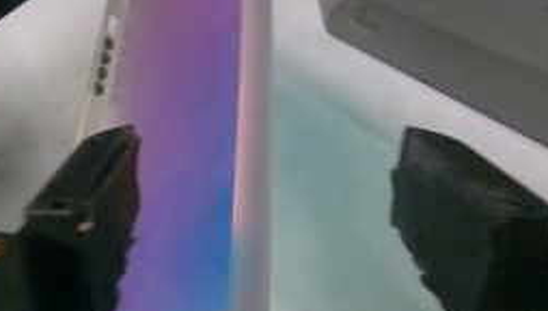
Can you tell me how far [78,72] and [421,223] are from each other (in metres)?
0.331

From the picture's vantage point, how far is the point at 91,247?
0.221 ft

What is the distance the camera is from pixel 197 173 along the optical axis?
0.107 metres

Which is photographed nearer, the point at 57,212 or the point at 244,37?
the point at 57,212

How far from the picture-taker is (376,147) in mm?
259

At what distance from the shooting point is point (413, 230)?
0.320 ft

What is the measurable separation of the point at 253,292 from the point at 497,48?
17.7 centimetres

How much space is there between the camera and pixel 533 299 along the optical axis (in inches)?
2.99

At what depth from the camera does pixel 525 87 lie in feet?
0.711

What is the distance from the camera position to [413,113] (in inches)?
10.43

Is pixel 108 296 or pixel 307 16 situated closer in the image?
pixel 108 296

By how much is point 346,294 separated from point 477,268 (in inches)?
5.94

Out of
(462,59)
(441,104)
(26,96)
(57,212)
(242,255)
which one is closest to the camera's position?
(57,212)

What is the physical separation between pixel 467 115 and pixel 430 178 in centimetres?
18.3

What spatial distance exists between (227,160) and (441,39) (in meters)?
0.170

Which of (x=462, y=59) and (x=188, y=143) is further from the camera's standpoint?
(x=462, y=59)

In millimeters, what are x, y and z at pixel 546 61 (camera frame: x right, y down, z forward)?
(107, -38, 197)

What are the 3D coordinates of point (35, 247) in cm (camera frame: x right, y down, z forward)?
(-3.5, 1.4, 6.6)

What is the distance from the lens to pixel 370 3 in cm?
25.4

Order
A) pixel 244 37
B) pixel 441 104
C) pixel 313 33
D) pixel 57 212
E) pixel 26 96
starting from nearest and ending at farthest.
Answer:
pixel 57 212, pixel 244 37, pixel 441 104, pixel 313 33, pixel 26 96

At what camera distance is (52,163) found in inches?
12.24

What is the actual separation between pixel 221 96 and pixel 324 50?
0.672 feet

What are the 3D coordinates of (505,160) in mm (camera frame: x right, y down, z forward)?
(110, 2, 239)
